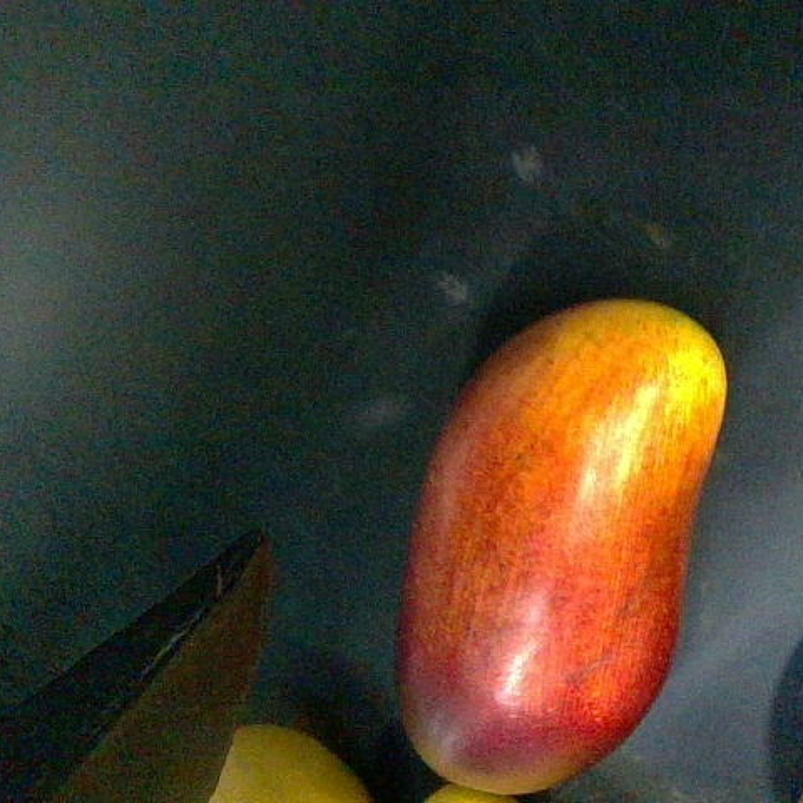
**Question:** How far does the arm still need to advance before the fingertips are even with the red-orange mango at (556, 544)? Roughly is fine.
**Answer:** 2 centimetres

